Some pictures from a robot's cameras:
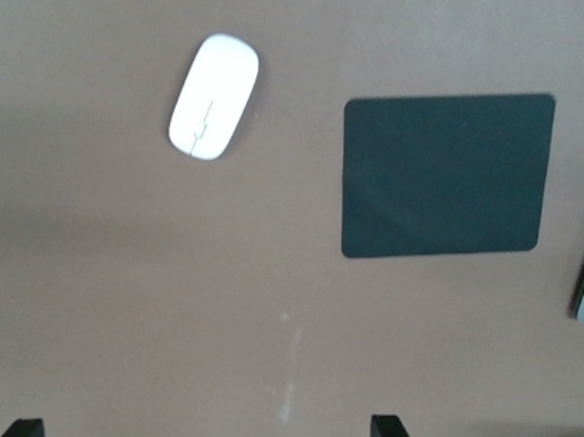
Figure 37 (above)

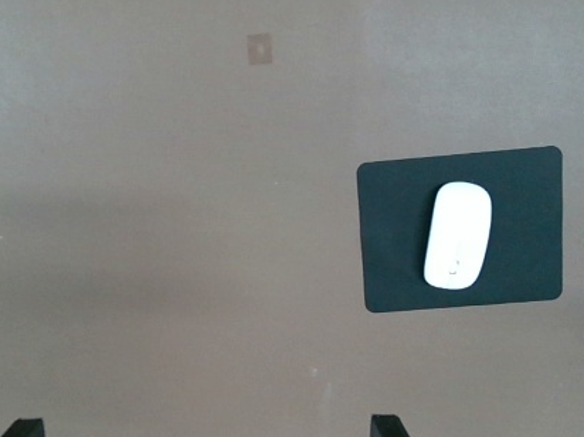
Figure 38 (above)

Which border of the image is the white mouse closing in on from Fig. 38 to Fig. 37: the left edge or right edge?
Left edge
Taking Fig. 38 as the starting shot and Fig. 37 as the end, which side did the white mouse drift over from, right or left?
Right
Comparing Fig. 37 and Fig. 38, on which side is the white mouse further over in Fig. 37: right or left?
Left
